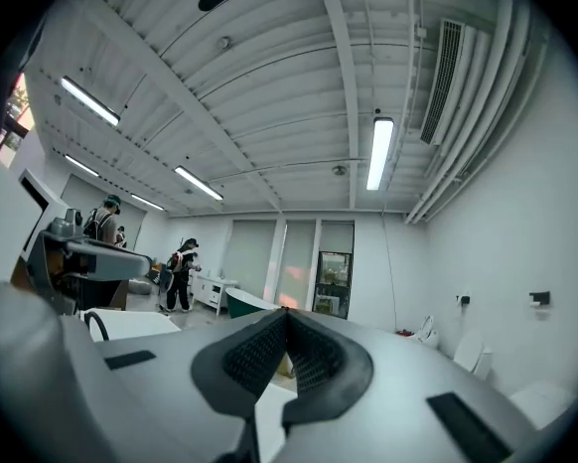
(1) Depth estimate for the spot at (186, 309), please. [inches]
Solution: 105.7in
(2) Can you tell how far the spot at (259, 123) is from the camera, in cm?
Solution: 167.5cm
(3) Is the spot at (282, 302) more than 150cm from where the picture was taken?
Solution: yes
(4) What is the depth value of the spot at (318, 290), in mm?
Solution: 3060mm
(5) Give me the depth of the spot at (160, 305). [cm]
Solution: 244.9cm
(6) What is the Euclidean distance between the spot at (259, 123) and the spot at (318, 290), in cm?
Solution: 315.4cm
